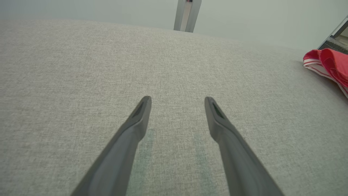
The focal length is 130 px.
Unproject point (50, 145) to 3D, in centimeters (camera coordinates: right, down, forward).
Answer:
(-10.4, 4.4, 10.5)

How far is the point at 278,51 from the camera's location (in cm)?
36.7

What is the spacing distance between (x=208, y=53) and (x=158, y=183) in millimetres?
228

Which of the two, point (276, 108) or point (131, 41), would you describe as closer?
point (276, 108)

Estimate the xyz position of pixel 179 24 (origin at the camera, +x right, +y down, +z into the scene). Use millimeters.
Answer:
(26, -320, 611)

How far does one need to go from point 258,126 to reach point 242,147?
0.116 meters

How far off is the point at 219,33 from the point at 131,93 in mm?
659

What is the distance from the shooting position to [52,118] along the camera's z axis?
0.119 m

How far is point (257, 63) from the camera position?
26.6 cm

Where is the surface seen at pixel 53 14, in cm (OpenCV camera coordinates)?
(-47.7, -31.2, 49.0)

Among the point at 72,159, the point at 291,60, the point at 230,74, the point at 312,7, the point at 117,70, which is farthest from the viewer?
the point at 312,7

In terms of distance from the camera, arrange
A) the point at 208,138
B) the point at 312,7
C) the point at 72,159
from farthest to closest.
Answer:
the point at 312,7 → the point at 208,138 → the point at 72,159

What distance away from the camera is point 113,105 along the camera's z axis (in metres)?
0.141

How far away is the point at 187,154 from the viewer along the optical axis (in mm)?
122

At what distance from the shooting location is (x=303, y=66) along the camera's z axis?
31.6cm

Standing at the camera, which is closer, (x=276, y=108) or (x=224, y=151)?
(x=224, y=151)

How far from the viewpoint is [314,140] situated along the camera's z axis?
161 mm

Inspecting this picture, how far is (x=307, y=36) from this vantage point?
2.557 feet

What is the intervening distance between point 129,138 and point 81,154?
0.069 metres

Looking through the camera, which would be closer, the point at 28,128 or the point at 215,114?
the point at 215,114

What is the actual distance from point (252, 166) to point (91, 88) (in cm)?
16.4

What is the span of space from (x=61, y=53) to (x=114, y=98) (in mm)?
119

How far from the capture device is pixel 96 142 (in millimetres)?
114
